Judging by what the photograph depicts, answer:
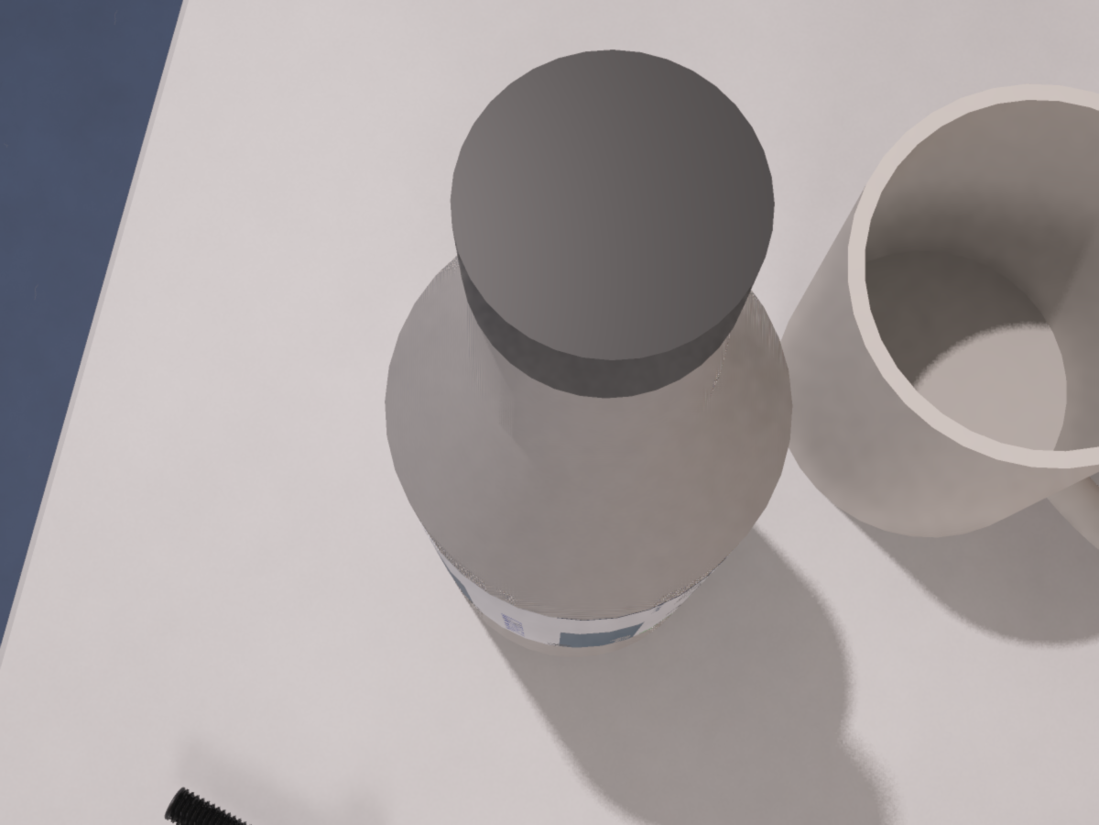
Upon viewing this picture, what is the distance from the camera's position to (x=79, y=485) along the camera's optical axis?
382mm

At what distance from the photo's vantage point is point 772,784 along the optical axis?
1.212ft

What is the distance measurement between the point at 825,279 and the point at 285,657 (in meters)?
0.149

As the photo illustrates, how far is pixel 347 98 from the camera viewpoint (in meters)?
0.401

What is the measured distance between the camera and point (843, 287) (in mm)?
296

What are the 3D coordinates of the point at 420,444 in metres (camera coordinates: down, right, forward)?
(0.004, -0.018, 0.230)

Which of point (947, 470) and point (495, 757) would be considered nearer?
point (947, 470)

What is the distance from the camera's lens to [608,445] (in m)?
0.193

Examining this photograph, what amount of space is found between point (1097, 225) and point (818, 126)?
0.276ft

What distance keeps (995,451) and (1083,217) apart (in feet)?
0.252

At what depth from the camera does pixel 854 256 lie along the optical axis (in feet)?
0.959

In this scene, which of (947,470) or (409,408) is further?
(947,470)

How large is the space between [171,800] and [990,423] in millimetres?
200

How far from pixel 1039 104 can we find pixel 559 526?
13.8cm

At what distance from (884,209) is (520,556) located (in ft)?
0.475

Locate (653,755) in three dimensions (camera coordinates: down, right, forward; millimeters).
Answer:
(76, 23, 371)

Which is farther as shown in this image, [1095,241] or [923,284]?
[923,284]

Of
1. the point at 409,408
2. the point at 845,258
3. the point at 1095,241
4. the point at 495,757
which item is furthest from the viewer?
the point at 495,757

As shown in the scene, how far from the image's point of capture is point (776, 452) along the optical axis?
9.38 inches

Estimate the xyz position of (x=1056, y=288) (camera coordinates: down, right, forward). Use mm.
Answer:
(-28, 113, 371)

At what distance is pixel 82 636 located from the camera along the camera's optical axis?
37.6cm

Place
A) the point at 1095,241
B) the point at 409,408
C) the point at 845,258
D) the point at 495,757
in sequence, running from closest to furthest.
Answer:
the point at 409,408 < the point at 845,258 < the point at 1095,241 < the point at 495,757

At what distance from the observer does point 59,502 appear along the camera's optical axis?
38.2 centimetres
